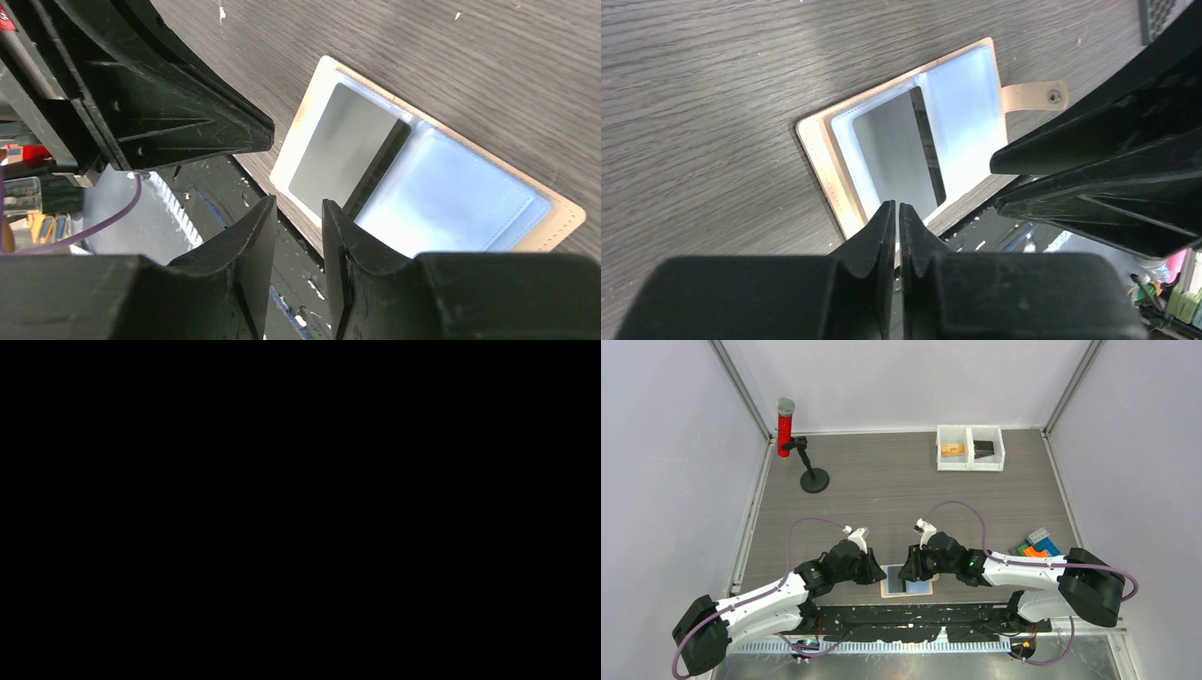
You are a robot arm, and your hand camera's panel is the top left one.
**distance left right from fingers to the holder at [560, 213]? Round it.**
12 cm to the right

